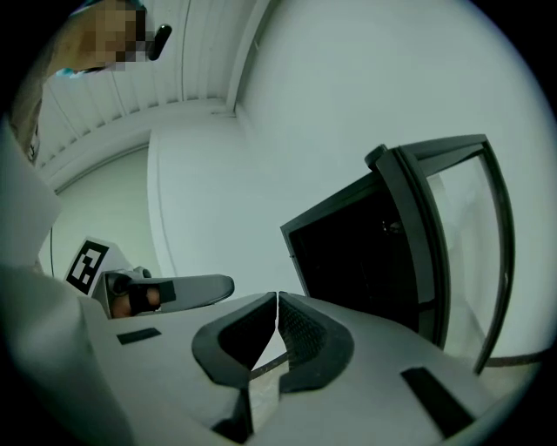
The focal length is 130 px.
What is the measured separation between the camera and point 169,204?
88.5cm

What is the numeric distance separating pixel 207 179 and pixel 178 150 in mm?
508

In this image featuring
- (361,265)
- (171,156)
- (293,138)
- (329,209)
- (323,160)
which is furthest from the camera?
(171,156)

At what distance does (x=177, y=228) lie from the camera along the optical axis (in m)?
0.869

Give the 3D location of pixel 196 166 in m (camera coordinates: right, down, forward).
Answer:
(-0.773, -0.547, 1.056)

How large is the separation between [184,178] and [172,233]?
50.7cm

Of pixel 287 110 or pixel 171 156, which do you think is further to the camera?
pixel 171 156

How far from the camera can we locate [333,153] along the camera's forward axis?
0.603 metres

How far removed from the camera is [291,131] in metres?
0.799

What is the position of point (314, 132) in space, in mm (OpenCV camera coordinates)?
(205, -530, 652)

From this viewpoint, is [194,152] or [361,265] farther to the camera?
[194,152]

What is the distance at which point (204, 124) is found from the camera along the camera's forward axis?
4.015 ft

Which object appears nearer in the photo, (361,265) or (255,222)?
(361,265)

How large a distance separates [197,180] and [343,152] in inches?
44.96

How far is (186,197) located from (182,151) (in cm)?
55.3

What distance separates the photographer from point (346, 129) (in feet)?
1.633

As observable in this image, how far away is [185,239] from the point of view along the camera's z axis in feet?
2.859

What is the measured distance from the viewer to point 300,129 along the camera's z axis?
726mm

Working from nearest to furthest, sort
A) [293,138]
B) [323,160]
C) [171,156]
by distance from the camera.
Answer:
1. [323,160]
2. [293,138]
3. [171,156]

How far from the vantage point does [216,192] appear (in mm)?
1063

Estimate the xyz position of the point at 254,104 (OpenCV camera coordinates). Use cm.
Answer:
(-25.4, -126.7, 107.8)

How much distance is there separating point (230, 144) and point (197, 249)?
1139mm

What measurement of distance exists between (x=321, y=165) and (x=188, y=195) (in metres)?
1.043
